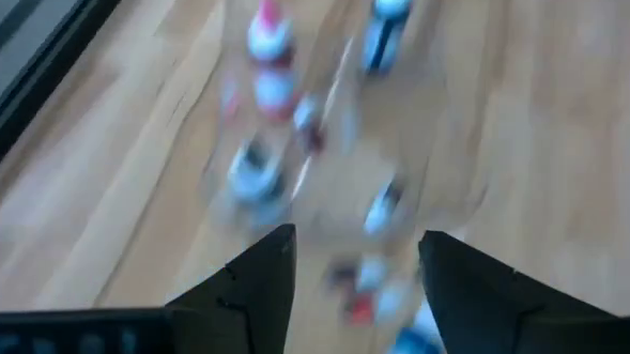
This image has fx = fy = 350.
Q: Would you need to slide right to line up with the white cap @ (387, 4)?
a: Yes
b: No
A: a
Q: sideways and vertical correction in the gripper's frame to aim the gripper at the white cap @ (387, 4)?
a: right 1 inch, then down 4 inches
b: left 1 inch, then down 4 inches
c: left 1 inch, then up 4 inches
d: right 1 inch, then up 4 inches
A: d
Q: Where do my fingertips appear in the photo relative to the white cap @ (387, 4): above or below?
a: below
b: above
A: a
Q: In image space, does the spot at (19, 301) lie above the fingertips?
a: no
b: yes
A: a
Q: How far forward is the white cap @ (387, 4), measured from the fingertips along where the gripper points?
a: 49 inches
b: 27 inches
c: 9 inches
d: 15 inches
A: c
